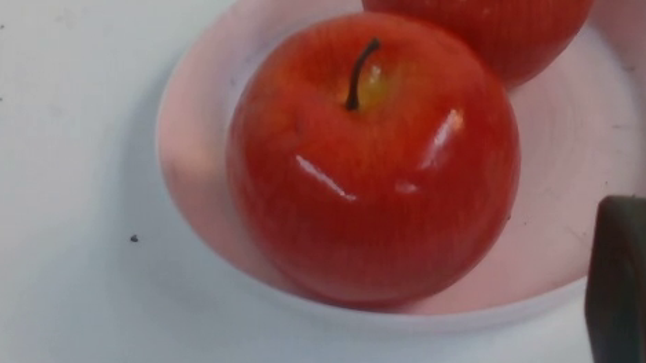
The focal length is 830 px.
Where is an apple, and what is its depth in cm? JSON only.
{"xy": [375, 147], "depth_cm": 20.8}
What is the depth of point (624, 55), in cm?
30.8
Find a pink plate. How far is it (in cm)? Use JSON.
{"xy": [613, 120], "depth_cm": 28.9}
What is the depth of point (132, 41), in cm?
36.2
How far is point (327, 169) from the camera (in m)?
0.208
